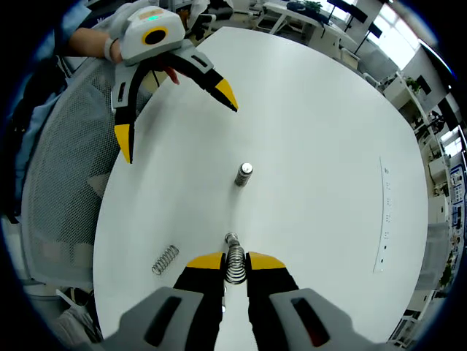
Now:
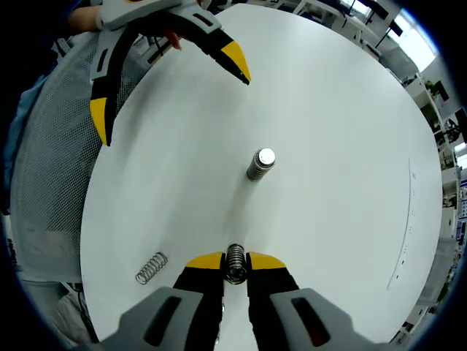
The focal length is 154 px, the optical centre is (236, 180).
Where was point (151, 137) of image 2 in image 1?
[159, 156]
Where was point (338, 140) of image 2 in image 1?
[307, 149]
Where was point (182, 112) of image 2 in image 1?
[183, 136]
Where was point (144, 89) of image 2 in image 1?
[147, 114]
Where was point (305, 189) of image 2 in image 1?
[280, 190]
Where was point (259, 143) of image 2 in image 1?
[243, 158]
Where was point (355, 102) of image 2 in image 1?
[325, 114]
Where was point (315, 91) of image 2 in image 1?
[288, 110]
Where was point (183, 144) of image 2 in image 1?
[186, 161]
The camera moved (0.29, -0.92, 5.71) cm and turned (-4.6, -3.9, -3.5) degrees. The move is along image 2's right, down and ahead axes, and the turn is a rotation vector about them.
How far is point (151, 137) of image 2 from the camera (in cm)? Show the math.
In image 1: (159, 156)
Lens distortion: too large to triangulate
Depth by eye ~ 16.6 cm
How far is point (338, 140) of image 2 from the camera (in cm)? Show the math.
In image 1: (307, 149)
Lens distortion: too large to triangulate
Depth by eye ~ 17.4 cm
